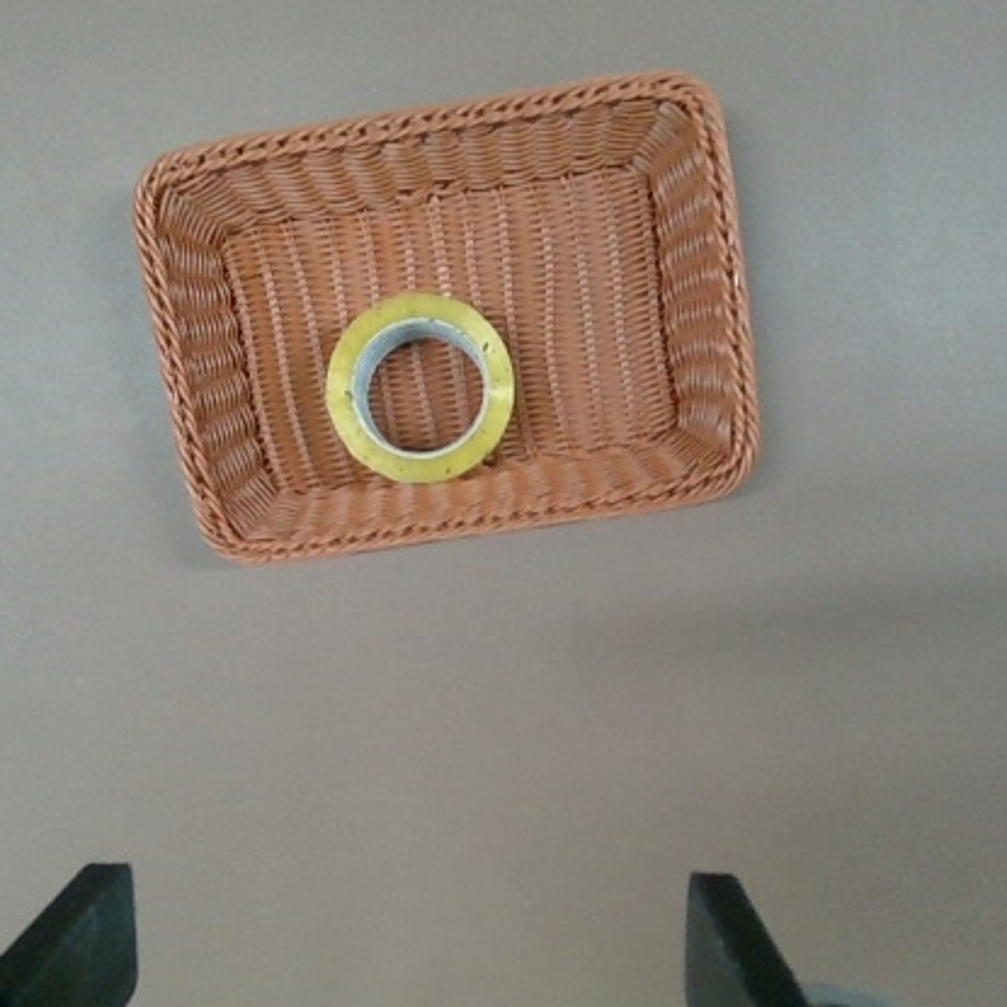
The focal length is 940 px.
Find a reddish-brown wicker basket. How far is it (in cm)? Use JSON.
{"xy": [573, 212], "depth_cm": 59.3}
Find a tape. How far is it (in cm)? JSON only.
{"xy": [406, 316], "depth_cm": 55.4}
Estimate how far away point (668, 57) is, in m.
0.582
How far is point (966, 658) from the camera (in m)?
0.649
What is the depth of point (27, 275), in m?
0.610
